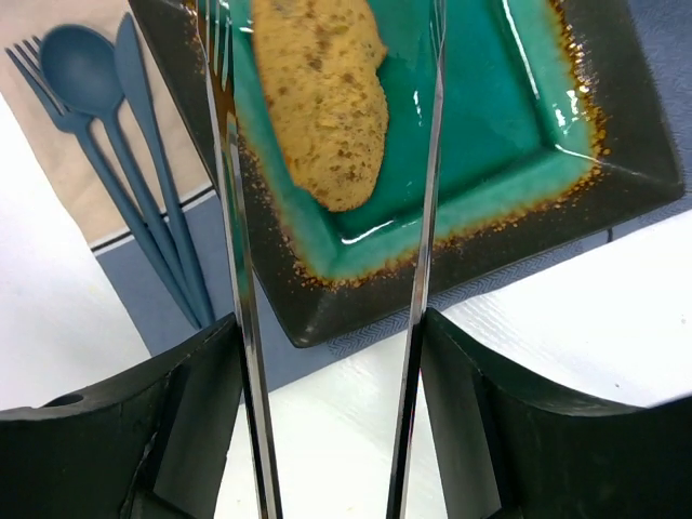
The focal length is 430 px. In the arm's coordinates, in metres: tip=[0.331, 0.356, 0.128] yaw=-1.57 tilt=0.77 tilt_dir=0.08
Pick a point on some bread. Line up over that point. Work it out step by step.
Bread: pixel (319, 97)
Spot straight below the gripper: (350, 284)
Gap right in the image ≈ -0.010 m
Gap up in the image ≈ 0.086 m
Image right, in the arm's axes = (cos(yaw), sin(yaw)) = (cos(-1.57), sin(-1.57)) = (0.001, -1.000)
Image up, in the arm's axes = (-sin(yaw), cos(yaw)) = (1.000, 0.001)
Move = gap right * image right + gap up * image up = -0.010 * (0.001, -1.000) + 0.086 * (1.000, 0.001) = (0.086, 0.010) m
Target = tip + move = (0.331, 0.356) + (0.086, 0.010) = (0.417, 0.366) m
Distance to move = sqrt(0.086^2 + 0.010^2) = 0.087 m
Lined up already (within 0.02 m)? 0.087 >= 0.02, so no
